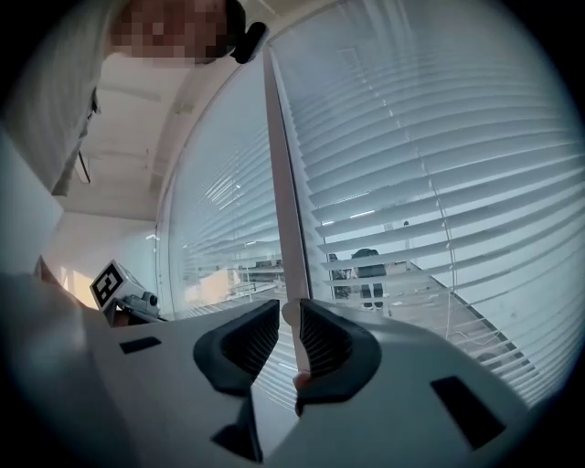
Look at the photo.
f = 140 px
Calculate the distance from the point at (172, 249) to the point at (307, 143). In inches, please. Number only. 38.4
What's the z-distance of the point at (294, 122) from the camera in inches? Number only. 8.1
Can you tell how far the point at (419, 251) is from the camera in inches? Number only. 4.3
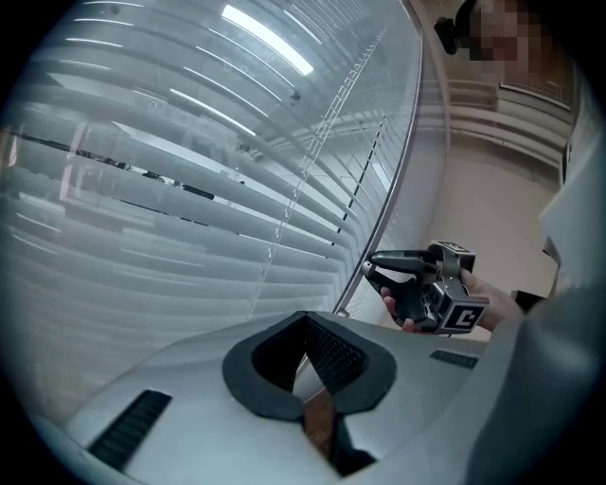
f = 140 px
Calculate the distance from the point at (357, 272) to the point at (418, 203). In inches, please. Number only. 22.8
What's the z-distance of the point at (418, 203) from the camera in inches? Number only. 22.2
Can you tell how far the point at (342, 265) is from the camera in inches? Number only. 11.3
